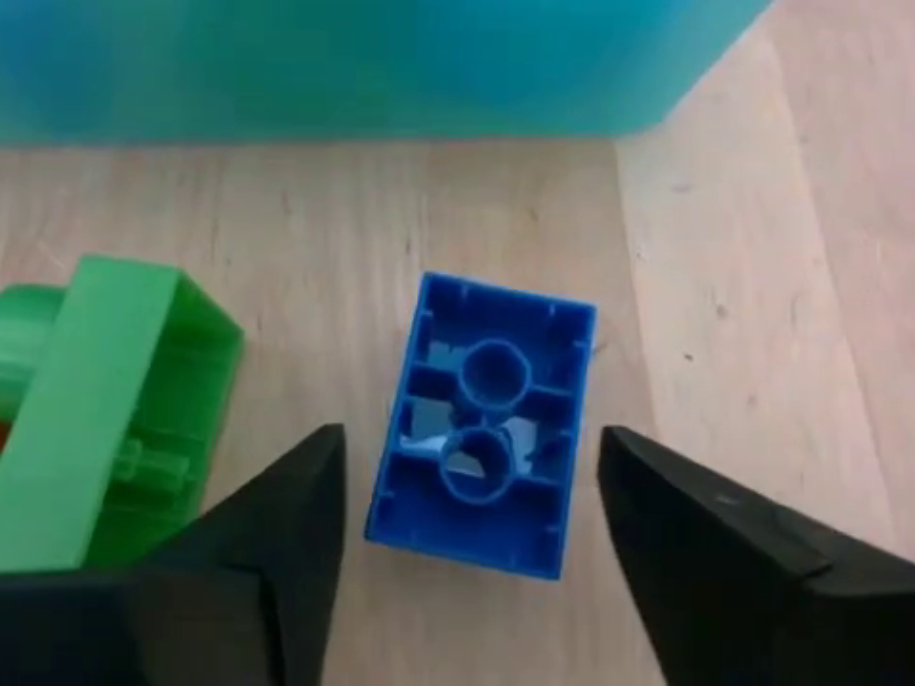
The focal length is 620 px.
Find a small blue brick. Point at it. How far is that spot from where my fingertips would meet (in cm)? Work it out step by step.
Where the fingertips would meet: at (481, 455), depth ≈ 10.9 cm
Small blue brick: at (487, 423), depth ≈ 10.2 cm
Forward = object depth - fingertip depth = 10.2 - 10.9 = -0.7 cm
Right of the fingertips ≈ 0.0 cm
Down from the fingertips ≈ -0.6 cm
Distance = √(forward² + right² + down²) = √((-0.7)² + 0.0² + (-0.6)²) = 0.9 cm
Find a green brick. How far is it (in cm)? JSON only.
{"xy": [94, 420], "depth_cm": 9.3}
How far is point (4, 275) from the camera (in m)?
0.134
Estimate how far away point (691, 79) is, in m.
0.128
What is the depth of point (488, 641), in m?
0.112
